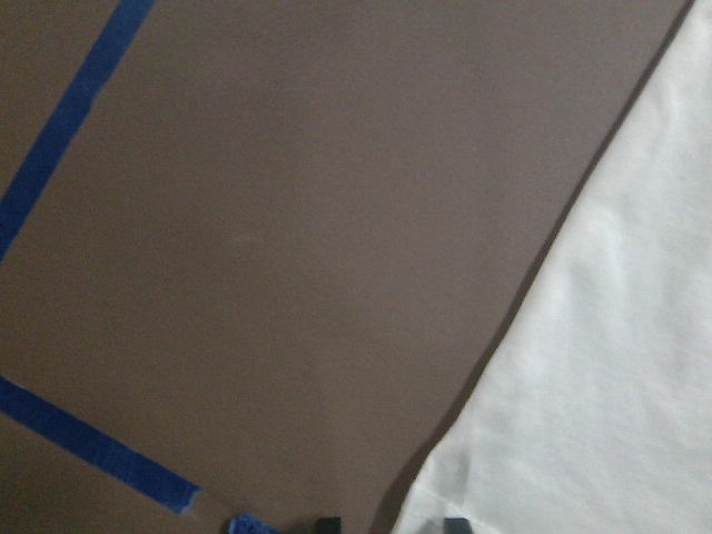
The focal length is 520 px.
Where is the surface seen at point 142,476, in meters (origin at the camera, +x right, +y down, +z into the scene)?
(-0.065, 0.063, 0.158)

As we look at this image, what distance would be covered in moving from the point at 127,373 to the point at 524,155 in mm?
141

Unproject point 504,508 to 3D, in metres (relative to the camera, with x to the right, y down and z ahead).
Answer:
(0.045, 0.073, 0.157)

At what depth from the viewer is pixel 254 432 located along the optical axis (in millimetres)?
159

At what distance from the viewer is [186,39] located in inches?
6.50

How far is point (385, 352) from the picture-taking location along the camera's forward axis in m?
0.160

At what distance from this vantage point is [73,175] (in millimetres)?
163

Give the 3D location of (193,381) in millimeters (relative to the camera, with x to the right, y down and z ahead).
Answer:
(-50, 34, 160)

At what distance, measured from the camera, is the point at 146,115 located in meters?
0.164

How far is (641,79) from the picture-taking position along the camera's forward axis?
0.540 feet

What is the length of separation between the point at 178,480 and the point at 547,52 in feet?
0.580

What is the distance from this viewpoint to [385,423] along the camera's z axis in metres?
0.159

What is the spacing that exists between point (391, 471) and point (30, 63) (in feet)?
0.564

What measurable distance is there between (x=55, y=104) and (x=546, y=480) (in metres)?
0.194

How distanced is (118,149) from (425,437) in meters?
0.132

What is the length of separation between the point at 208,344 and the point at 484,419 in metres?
0.088

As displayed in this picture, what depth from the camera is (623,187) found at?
163 millimetres

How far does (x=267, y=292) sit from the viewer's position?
0.529 ft
